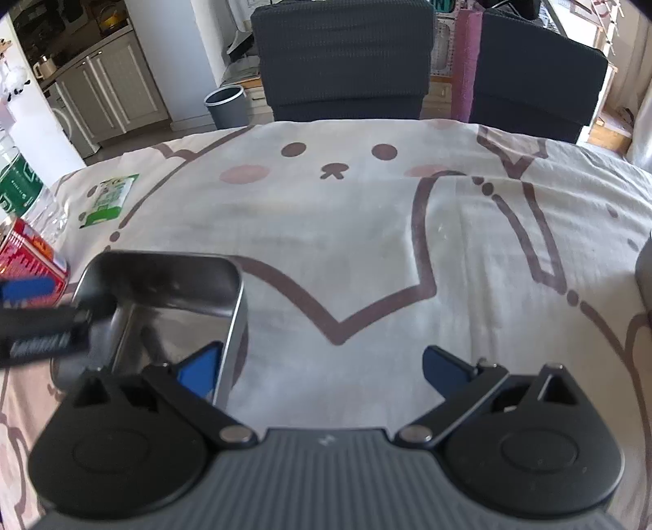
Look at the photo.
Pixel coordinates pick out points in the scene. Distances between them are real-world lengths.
The distance from pixel (440, 99) to pixel (195, 99) is 1572 millimeters.
The distance from pixel (166, 151) to pixel (361, 164) is 244 millimeters.
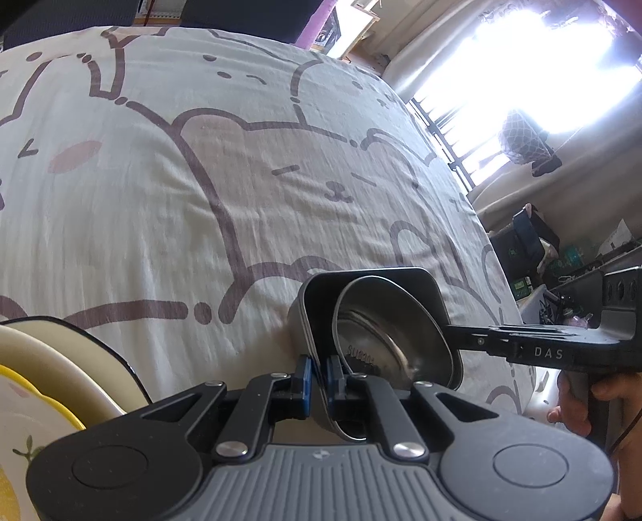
The distance from pixel (354, 312) to pixel (237, 353) is 84 millimeters.
The distance from pixel (551, 358) to pixel (533, 427) is 137 millimeters.
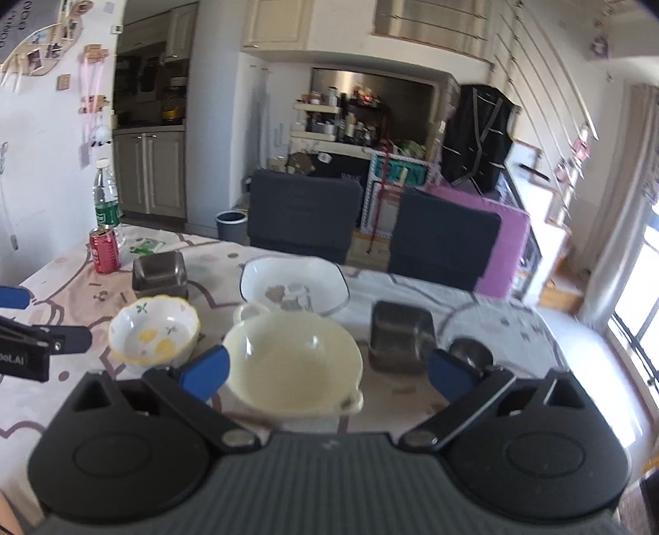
The distance from pixel (131, 133) to pixel (195, 413) is 2994 millimeters.
The distance from pixel (496, 481) to pixel (308, 71) is 2723 millimeters.
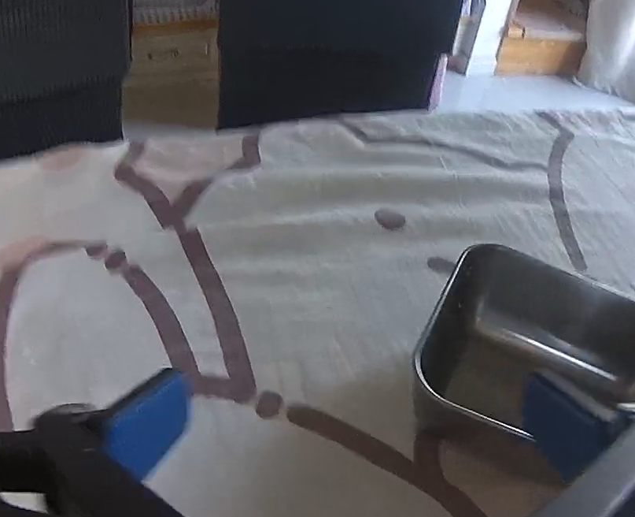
The distance from pixel (622, 103) to pixel (555, 24) is 483 millimeters.
The distance from pixel (309, 199) to pixel (83, 502) is 306 millimeters.
